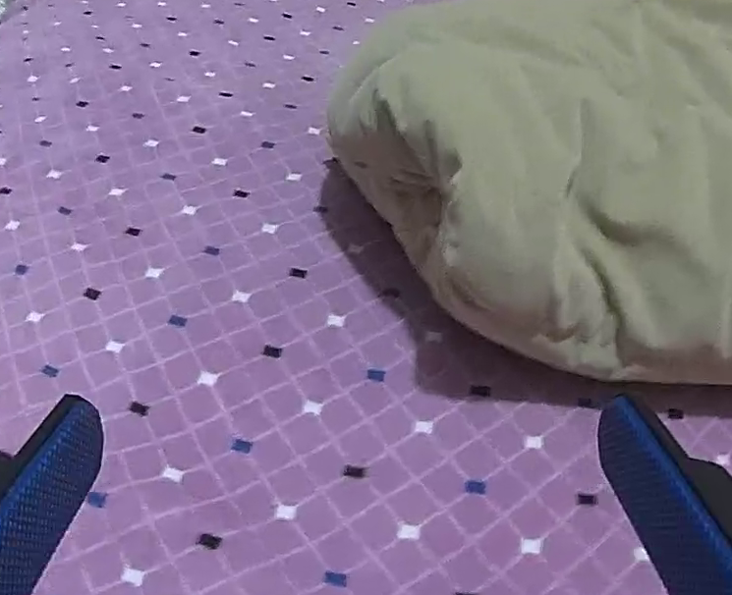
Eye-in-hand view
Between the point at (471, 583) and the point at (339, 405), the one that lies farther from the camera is the point at (339, 405).
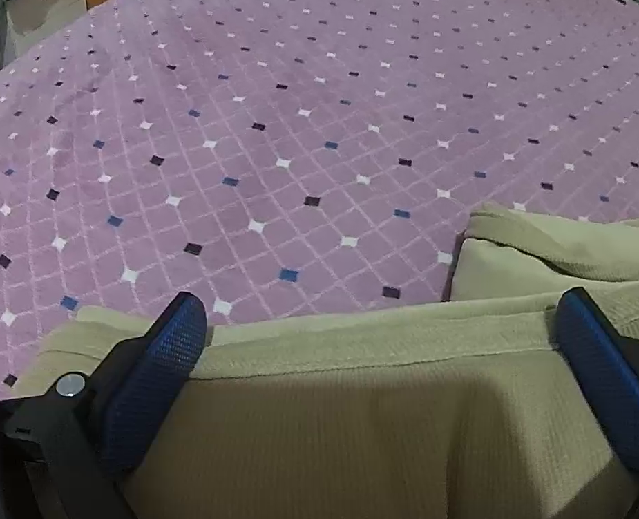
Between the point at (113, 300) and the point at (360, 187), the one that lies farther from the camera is the point at (360, 187).
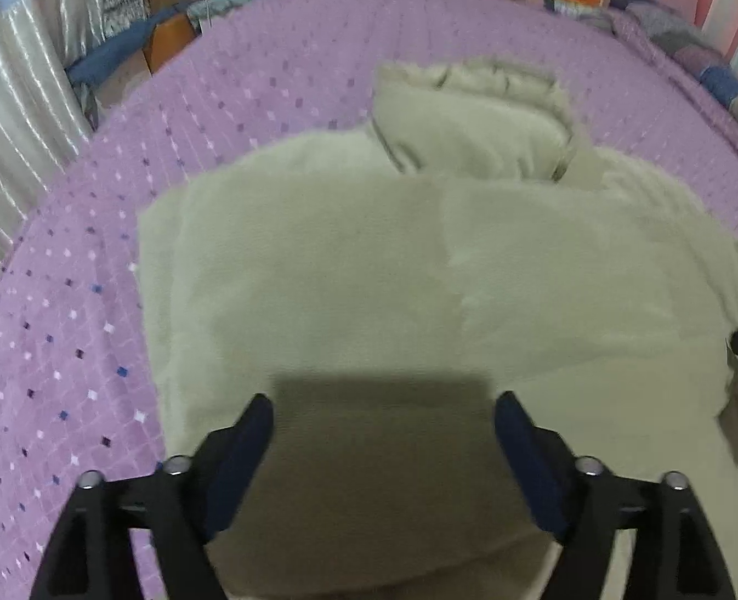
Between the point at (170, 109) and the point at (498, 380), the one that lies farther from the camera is the point at (170, 109).
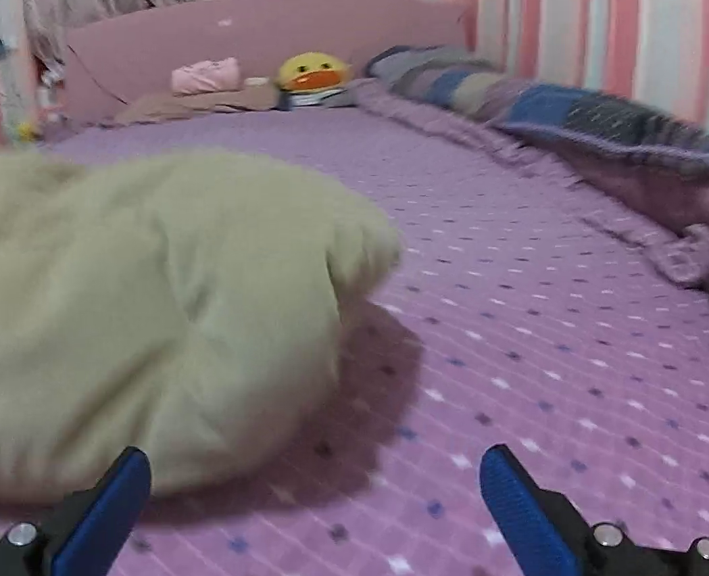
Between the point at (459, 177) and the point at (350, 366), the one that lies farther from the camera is the point at (459, 177).
